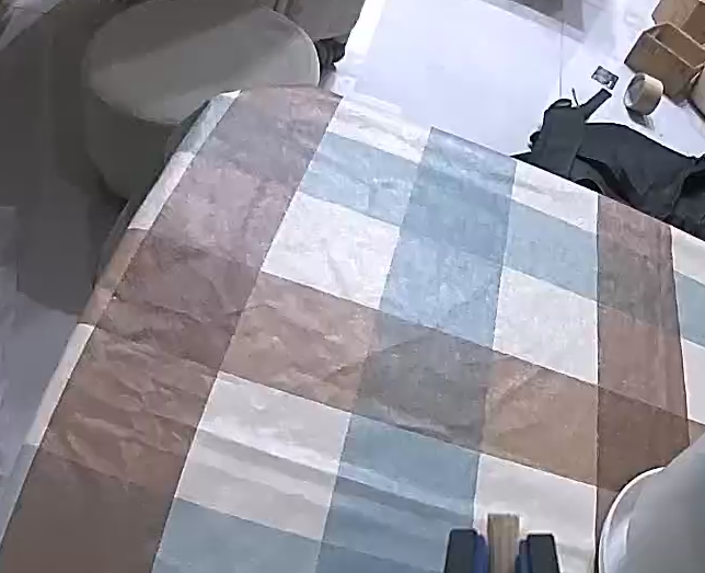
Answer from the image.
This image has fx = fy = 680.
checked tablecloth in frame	yes
